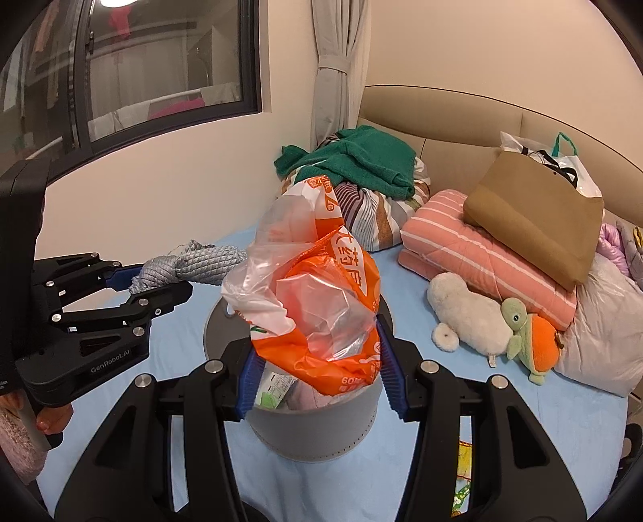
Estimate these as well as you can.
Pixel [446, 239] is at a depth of 62.1cm.
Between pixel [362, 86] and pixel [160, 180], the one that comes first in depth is pixel [160, 180].
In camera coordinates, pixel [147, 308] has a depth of 12.2cm.
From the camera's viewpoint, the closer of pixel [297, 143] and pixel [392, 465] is pixel [392, 465].
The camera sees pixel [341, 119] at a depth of 103.5cm.
